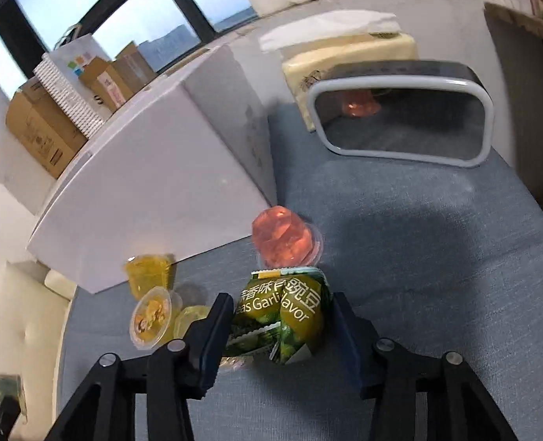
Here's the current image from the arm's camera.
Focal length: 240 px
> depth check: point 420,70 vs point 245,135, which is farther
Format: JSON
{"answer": "point 245,135"}
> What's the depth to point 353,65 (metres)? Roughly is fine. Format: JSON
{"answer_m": 0.15}
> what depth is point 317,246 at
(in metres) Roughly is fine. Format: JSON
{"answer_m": 0.15}
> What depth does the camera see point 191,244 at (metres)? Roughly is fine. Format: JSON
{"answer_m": 0.18}
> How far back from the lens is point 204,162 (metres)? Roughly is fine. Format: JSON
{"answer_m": 0.13}
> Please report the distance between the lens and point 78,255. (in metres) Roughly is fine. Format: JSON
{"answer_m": 0.18}
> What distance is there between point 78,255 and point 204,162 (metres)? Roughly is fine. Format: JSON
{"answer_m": 0.18}
